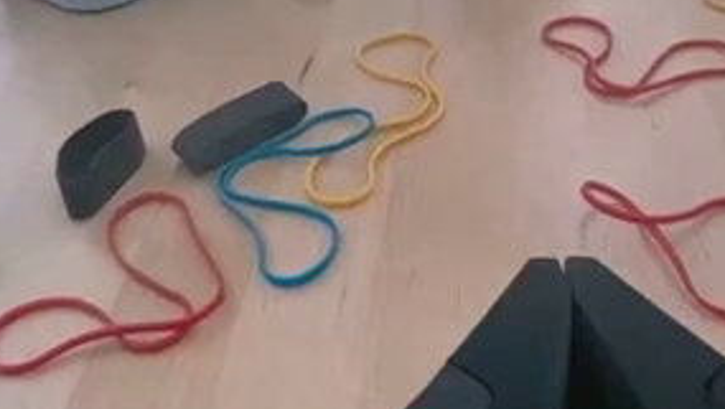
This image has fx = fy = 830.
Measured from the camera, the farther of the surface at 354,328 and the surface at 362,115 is the surface at 362,115.
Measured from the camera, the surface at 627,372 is 7.2 centimeters away.
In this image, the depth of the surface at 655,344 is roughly 7.6 centimeters.
